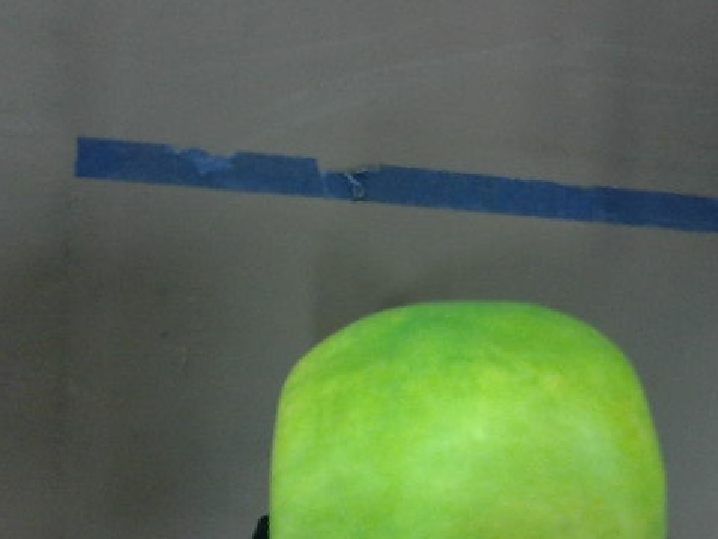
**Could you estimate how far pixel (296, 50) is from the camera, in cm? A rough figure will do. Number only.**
18

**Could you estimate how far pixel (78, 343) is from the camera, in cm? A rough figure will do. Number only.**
18

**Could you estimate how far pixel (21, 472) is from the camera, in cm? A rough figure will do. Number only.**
19

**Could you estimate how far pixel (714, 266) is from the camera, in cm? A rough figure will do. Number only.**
19

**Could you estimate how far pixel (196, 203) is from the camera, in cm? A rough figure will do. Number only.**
18

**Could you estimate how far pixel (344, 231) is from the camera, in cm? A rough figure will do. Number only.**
18

